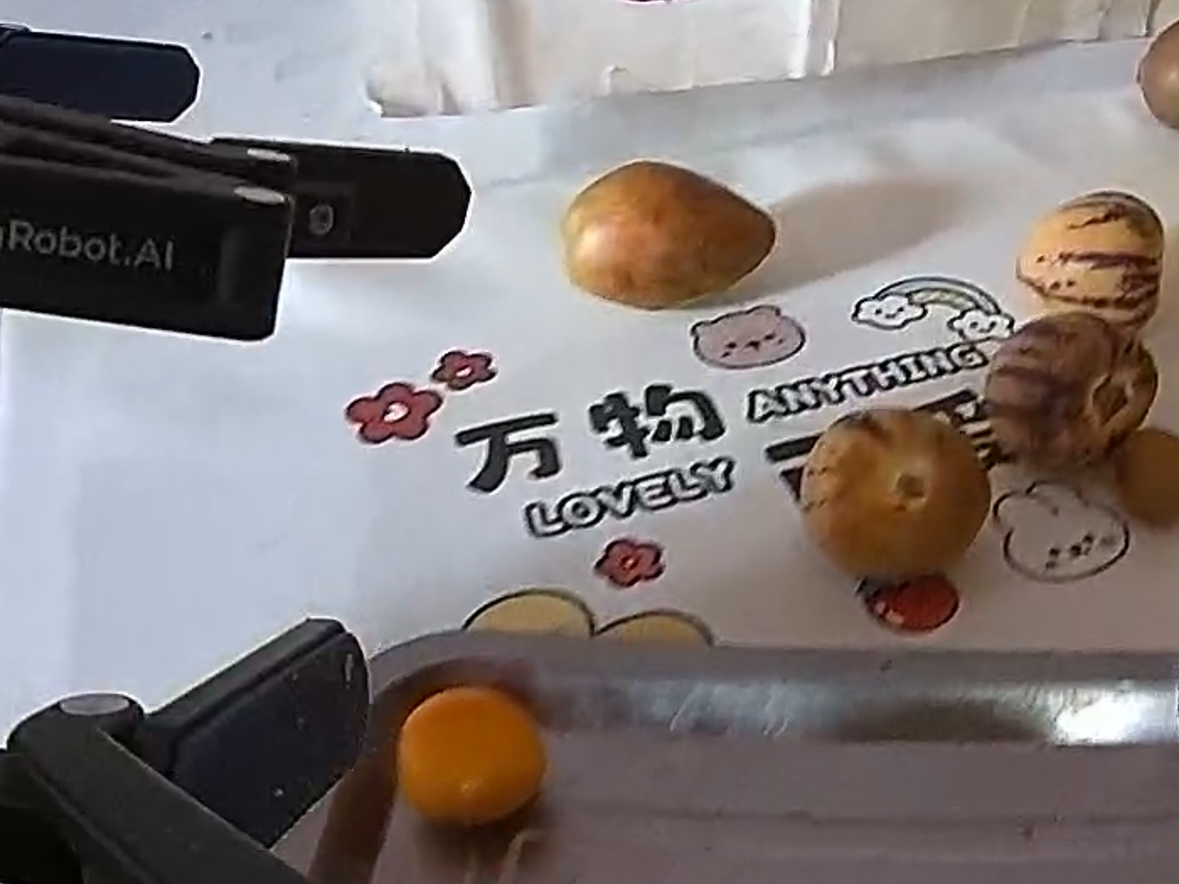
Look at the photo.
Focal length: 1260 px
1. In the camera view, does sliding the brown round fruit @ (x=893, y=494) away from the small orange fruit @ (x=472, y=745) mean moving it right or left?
Right
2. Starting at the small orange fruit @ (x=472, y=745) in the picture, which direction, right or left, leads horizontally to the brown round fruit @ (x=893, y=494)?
Right
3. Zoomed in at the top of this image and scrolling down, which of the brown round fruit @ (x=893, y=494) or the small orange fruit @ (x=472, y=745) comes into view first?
The brown round fruit
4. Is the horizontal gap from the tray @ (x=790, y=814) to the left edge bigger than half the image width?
Yes
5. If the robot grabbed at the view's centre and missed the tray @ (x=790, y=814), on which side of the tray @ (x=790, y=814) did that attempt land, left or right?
Left
